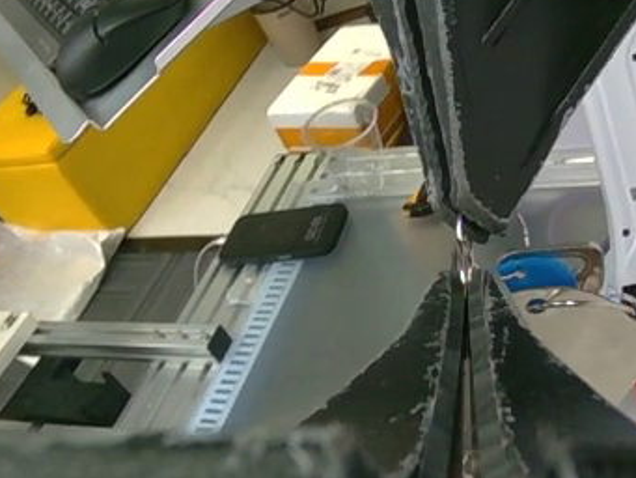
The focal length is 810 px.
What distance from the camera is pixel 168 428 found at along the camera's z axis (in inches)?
32.35

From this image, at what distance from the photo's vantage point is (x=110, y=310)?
235.7 centimetres

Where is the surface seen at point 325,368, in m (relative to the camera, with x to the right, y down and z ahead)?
(0.011, 0.122, 0.787)

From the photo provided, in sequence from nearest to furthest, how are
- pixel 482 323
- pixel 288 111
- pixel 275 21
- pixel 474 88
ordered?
pixel 482 323 → pixel 474 88 → pixel 288 111 → pixel 275 21

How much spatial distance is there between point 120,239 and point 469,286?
8.197 ft

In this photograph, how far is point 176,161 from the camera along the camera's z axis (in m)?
2.76

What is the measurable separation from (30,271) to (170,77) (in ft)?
2.41

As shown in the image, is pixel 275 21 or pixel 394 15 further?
pixel 275 21

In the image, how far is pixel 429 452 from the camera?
70 millimetres

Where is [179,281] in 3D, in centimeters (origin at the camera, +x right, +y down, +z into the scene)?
(-36.3, 11.1, 233.1)

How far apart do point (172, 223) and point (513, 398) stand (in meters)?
2.50

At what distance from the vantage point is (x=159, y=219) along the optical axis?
258.4cm

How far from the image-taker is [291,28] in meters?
2.88

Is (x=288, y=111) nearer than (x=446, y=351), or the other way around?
(x=446, y=351)

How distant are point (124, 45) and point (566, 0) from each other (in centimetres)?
42.3

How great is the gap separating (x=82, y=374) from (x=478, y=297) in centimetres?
86.5

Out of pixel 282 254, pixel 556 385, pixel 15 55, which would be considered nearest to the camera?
pixel 556 385

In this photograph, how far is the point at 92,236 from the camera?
2.54m

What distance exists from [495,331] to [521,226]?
28.60 inches

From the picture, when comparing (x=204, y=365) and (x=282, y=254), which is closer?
(x=204, y=365)

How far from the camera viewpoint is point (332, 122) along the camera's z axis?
4.368 ft

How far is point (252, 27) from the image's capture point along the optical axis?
3090 mm

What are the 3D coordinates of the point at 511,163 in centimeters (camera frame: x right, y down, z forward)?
(4.0, -1.6, 16.3)
